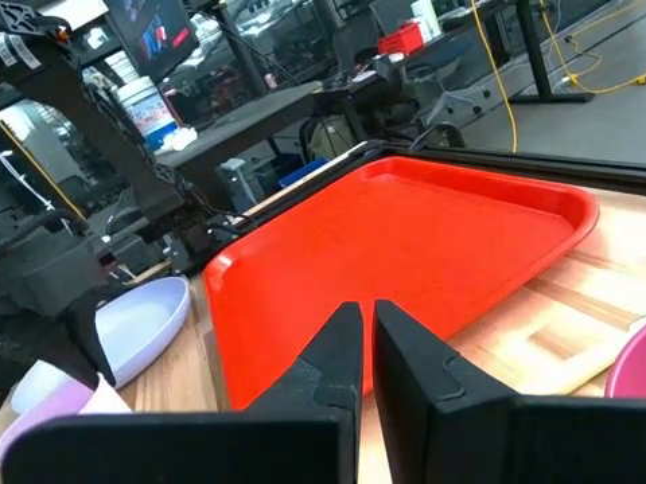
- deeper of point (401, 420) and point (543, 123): Point (543, 123)
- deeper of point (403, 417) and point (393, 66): Point (393, 66)
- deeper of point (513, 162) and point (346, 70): Point (346, 70)
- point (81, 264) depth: 300 mm
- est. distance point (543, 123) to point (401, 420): 3646 mm
